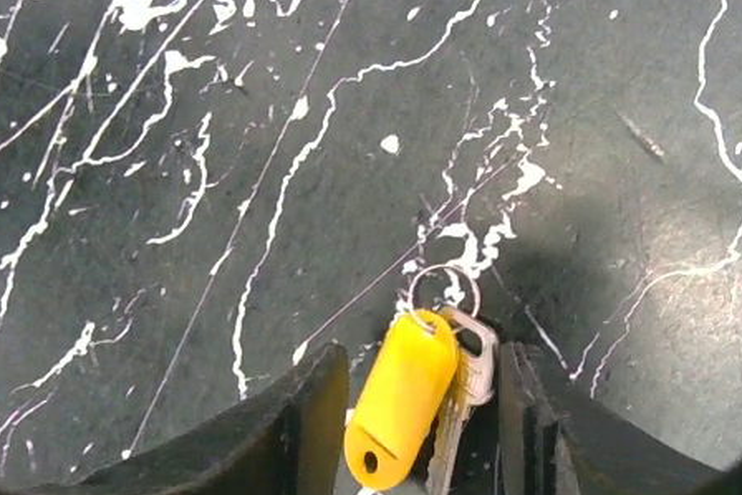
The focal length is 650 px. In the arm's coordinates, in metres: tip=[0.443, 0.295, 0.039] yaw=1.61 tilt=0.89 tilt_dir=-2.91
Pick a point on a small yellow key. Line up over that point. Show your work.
Small yellow key: pixel (414, 366)
Spot straight below the gripper: (435, 348)
Gap right in the picture ≈ -0.005 m
Gap up in the picture ≈ -0.005 m
Picture right, in the arm's axes = (cos(yaw), sin(yaw)) = (cos(1.61), sin(1.61)) = (-0.039, 0.999)
Picture up, in the arm's axes = (-sin(yaw), cos(yaw)) = (-0.999, -0.039)
Move = gap right × picture right + gap up × picture up = -0.005 × (-0.039, 0.999) + (-0.005) × (-0.999, -0.039) = (0.005, -0.005) m
New position = tip + move = (0.443, 0.295) + (0.005, -0.005) = (0.448, 0.290) m
Length of the move = √(0.005² + (-0.005)²) = 0.007 m
Lined up already (within 0.02 m)? 0.007 < 0.02, so yes
